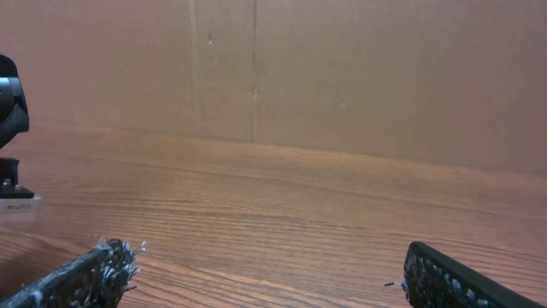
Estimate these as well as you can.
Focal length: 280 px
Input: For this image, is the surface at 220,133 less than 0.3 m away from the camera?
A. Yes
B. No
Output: B
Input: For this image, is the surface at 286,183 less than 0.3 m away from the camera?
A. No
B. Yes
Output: A
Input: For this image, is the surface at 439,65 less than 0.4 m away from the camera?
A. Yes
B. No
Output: B
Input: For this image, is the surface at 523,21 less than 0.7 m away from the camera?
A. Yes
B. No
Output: A
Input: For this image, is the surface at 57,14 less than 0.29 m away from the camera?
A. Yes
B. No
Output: B
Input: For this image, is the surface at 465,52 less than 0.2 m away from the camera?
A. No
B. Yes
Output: A
